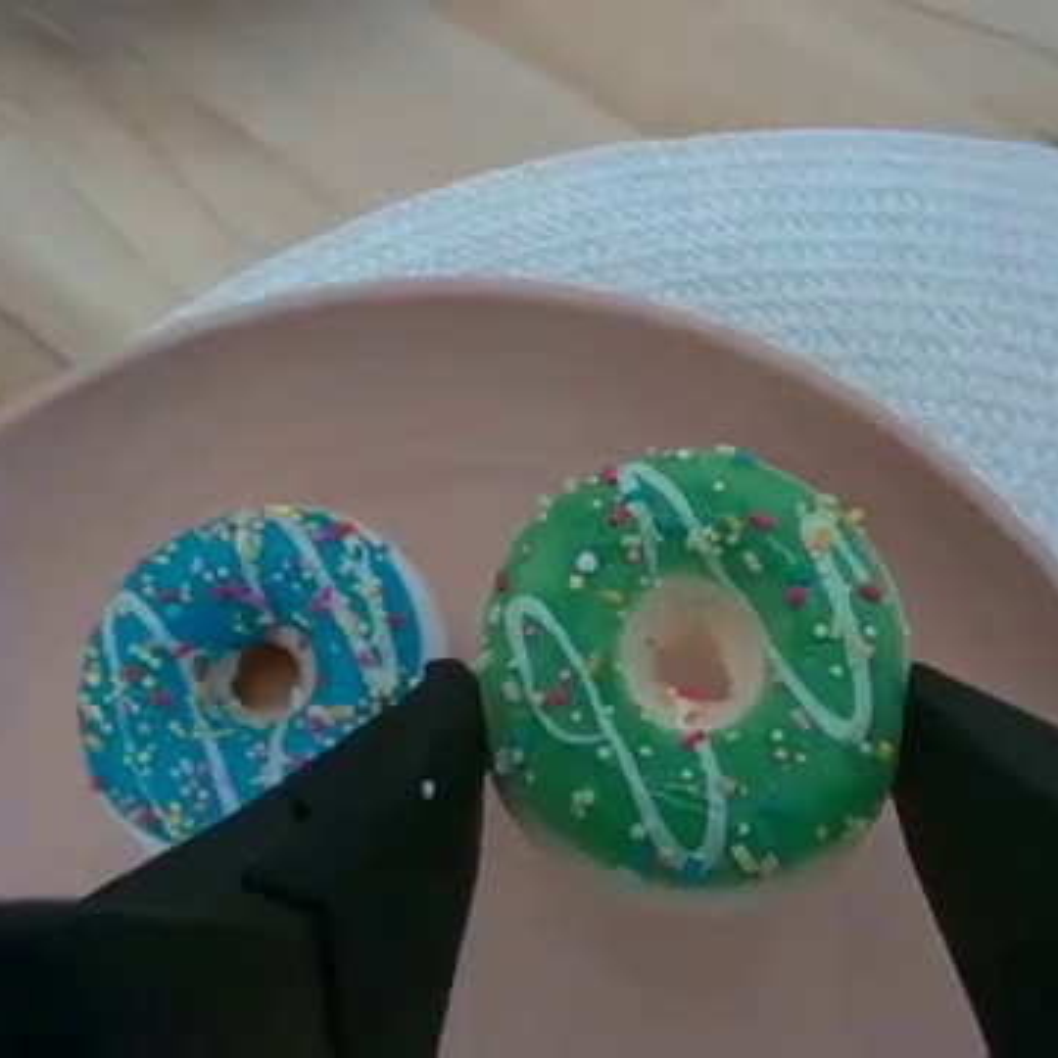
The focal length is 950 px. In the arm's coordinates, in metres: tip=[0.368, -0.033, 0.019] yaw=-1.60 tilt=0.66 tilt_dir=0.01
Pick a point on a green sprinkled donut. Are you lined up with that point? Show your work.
Green sprinkled donut: at (689, 662)
Where the gripper would land if lowered straight down: (679, 701)
Gap right in the picture ≈ 0.000 m
Gap up in the picture ≈ 0.002 m
Picture right, in the arm's axes = (cos(yaw), sin(yaw)) = (cos(-1.60), sin(-1.60)) = (-0.029, -1.000)
Picture up, in the arm's axes = (-sin(yaw), cos(yaw)) = (1.000, -0.029)
Move = gap right × picture right + gap up × picture up = 0.000 × (-0.029, -1.000) + 0.002 × (1.000, -0.029) = (0.002, 0.000) m
Goal = tip + move = (0.368, -0.033) + (0.002, 0.000) = (0.370, -0.033) m
Length of the move = √(0.002² + 0.000²) = 0.002 m
Lined up (within 0.02 m)? 0.002 < 0.02, so yes
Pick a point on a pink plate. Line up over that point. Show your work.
Pink plate: at (10, 559)
Where the gripper would land if lowered straight down: (679, 701)
Gap right in the picture ≈ -0.092 m
Gap up in the picture ≈ 0.021 m
Picture right, in the arm's axes = (cos(yaw), sin(yaw)) = (cos(-1.60), sin(-1.60)) = (-0.029, -1.000)
Picture up, in the arm's axes = (-sin(yaw), cos(yaw)) = (1.000, -0.029)
Move = gap right × picture right + gap up × picture up = -0.092 × (-0.029, -1.000) + 0.021 × (1.000, -0.029) = (0.024, 0.091) m
Goal = tip + move = (0.368, -0.033) + (0.024, 0.091) = (0.392, 0.058) m
Length of the move = √(0.024² + 0.091²) = 0.094 m
Already lined up (within 0.02 m)? 0.094 ≥ 0.02, so no
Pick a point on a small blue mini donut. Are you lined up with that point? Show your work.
Small blue mini donut: at (257, 674)
Where the gripper would land if lowered straight down: (679, 701)
Gap right in the picture ≈ -0.053 m
Gap up in the picture ≈ 0.004 m
Picture right, in the arm's axes = (cos(yaw), sin(yaw)) = (cos(-1.60), sin(-1.60)) = (-0.029, -1.000)
Picture up, in the arm's axes = (-sin(yaw), cos(yaw)) = (1.000, -0.029)
Move = gap right × picture right + gap up × picture up = -0.053 × (-0.029, -1.000) + 0.004 × (1.000, -0.029) = (0.006, 0.053) m
Goal = tip + move = (0.368, -0.033) + (0.006, 0.053) = (0.374, 0.020) m
Length of the move = √(0.006² + 0.053²) = 0.053 m
Lined up (within 0.02 m)? 0.053 ≥ 0.02, so no
